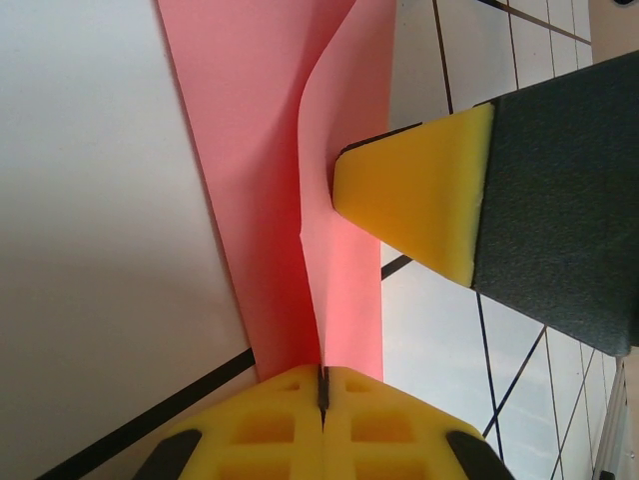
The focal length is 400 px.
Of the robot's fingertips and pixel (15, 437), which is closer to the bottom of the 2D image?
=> Pixel (15, 437).
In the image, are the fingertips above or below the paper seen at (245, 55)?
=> Below.
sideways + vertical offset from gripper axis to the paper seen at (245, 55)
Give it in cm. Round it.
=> Left: 2 cm, up: 7 cm.
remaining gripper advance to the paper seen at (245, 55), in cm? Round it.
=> 3 cm.
